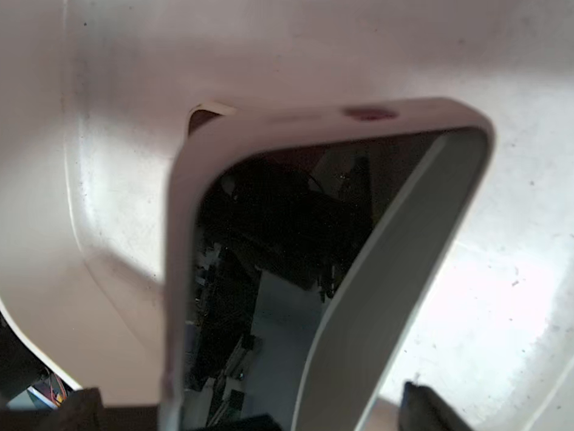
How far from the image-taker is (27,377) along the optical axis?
1.251ft

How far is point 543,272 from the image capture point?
0.197 m

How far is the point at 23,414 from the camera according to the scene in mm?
111

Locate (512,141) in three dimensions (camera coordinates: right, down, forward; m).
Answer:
(0.096, -0.030, 0.185)

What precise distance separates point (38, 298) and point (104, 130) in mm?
124

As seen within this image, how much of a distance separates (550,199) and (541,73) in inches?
1.94

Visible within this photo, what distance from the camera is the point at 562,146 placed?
0.585ft

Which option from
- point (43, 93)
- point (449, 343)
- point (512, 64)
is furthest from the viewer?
point (43, 93)

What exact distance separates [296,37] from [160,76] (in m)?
0.098

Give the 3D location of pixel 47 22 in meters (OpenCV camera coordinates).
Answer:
(-0.161, -0.120, 0.250)

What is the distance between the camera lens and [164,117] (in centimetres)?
26.1

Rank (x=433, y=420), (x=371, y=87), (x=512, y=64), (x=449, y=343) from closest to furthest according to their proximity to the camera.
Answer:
(x=433, y=420) < (x=512, y=64) < (x=371, y=87) < (x=449, y=343)

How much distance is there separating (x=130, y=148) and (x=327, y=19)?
16.2cm

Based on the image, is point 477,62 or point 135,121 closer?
point 477,62

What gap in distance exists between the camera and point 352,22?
0.195 meters

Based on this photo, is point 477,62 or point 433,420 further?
point 477,62

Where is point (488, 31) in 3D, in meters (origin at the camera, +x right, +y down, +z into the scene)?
(0.083, -0.072, 0.175)

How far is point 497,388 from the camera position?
0.223 meters

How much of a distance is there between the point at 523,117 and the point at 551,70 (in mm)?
19

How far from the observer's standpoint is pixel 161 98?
257 millimetres

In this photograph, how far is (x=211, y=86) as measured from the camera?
0.785ft

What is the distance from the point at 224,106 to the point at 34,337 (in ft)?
0.647

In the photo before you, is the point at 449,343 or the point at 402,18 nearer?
the point at 402,18
